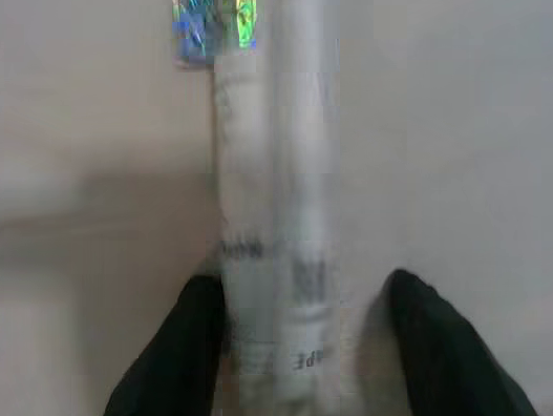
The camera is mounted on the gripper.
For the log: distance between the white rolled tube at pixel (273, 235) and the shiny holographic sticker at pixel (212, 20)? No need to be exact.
Best guess: 2 inches.
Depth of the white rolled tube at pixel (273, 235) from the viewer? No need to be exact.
Its depth is about 4 inches.
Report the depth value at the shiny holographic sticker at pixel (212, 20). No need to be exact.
The camera is 3 inches from the shiny holographic sticker at pixel (212, 20).
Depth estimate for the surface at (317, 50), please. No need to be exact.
About 3 inches from the camera.
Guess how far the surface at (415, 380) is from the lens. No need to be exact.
Its depth is about 3 inches.
